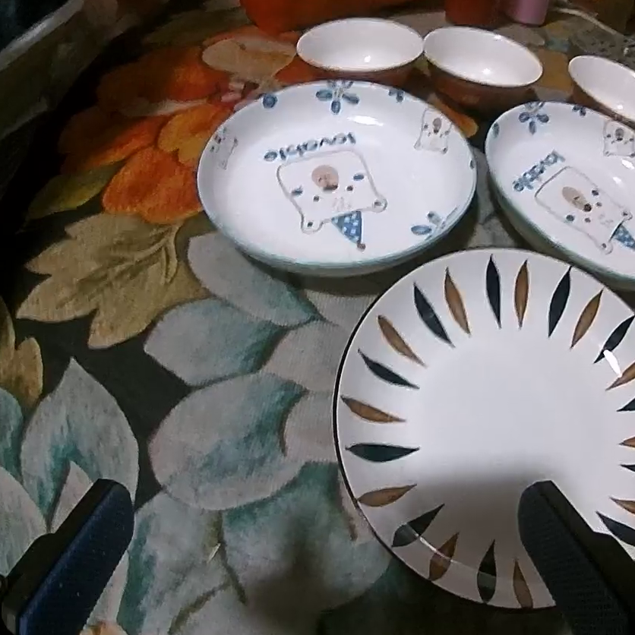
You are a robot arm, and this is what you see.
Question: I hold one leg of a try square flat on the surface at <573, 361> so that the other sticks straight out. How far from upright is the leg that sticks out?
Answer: 10°

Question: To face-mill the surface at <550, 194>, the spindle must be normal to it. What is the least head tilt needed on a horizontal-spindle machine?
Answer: 88°

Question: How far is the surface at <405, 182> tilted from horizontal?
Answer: 4°

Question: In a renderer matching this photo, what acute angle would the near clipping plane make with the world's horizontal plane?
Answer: 31°

